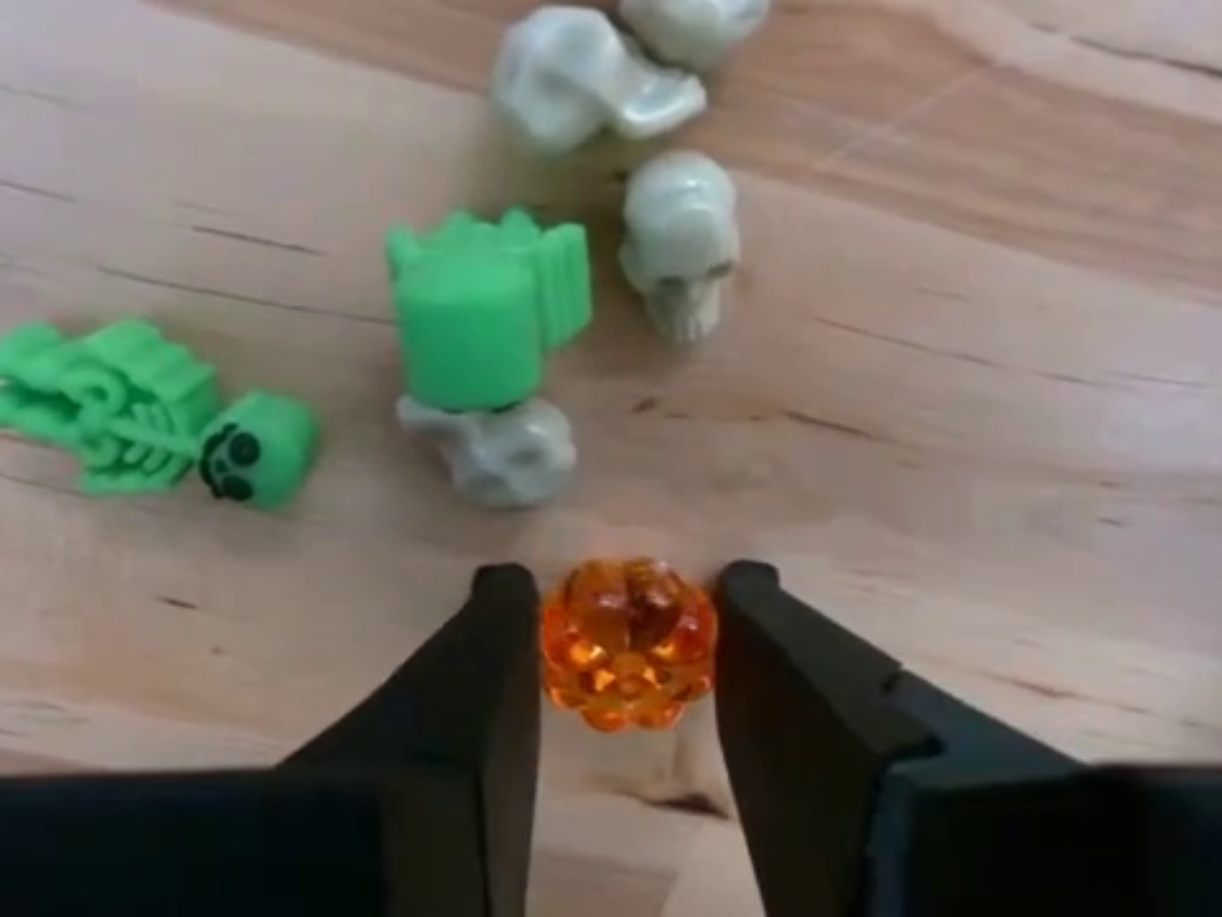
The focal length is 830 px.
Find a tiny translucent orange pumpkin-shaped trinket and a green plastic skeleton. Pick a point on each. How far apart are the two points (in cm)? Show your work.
Tiny translucent orange pumpkin-shaped trinket: at (627, 620), depth ~ 10.1 cm
Green plastic skeleton: at (113, 396), depth ~ 8.7 cm
Gap across the image ~ 6.2 cm
Depth gap = 10.1 - 8.7 = 1.4 cm
Straight-line distance = sqrt(gap across the image**2 + depth gap**2) = sqrt(6.2**2 + 1.4**2) = 6.4 cm
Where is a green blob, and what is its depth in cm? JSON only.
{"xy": [490, 278], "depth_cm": 6.7}
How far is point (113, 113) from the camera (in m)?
0.081
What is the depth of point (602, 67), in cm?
7.3
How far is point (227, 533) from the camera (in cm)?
10.2
